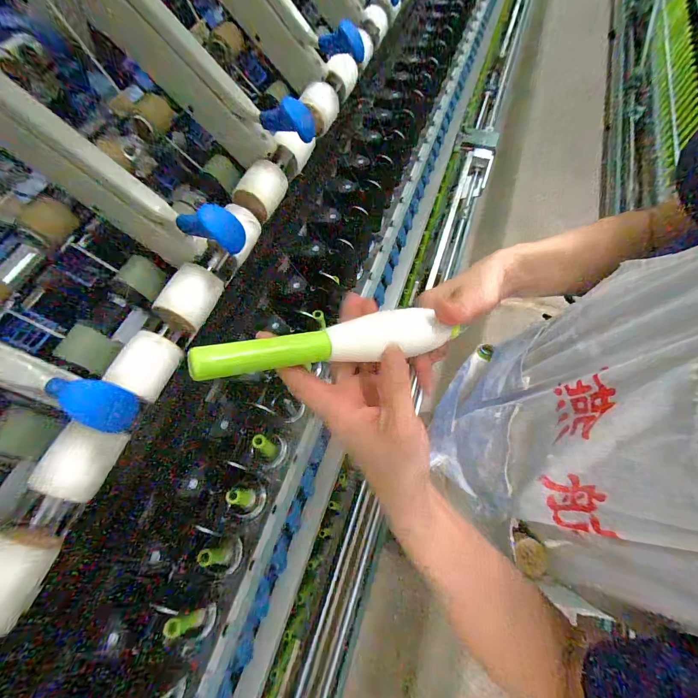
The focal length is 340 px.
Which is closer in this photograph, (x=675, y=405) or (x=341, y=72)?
(x=675, y=405)

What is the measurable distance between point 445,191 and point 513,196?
0.458 meters

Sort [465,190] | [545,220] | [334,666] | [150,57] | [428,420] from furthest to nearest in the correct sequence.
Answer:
1. [545,220]
2. [465,190]
3. [334,666]
4. [428,420]
5. [150,57]

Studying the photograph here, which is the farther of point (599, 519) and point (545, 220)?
point (545, 220)

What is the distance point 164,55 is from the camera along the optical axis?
0.933 ft

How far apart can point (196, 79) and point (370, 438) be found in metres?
0.335

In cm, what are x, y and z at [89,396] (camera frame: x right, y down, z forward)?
(-14.7, 2.7, 19.2)

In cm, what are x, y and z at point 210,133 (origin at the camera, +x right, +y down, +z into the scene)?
(-13.5, -21.0, 33.2)

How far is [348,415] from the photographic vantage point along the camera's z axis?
0.228 metres

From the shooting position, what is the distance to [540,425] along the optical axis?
1.030 feet

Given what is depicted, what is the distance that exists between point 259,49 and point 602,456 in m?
0.518

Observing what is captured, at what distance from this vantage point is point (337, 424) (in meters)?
0.228

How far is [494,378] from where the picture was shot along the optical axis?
42.4 centimetres

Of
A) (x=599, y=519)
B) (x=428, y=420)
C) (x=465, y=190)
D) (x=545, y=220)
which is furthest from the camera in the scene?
(x=545, y=220)

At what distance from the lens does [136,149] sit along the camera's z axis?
31.2cm

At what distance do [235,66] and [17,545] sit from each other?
467 mm

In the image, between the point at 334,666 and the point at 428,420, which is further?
the point at 334,666

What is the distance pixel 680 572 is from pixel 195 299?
0.360 metres

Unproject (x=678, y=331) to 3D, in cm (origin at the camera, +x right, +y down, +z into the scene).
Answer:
(21.1, -1.1, 21.9)

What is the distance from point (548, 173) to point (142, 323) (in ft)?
6.356

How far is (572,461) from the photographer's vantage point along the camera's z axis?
0.897 feet

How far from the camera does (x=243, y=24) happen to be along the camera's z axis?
0.364 meters

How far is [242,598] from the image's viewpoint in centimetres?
42.1
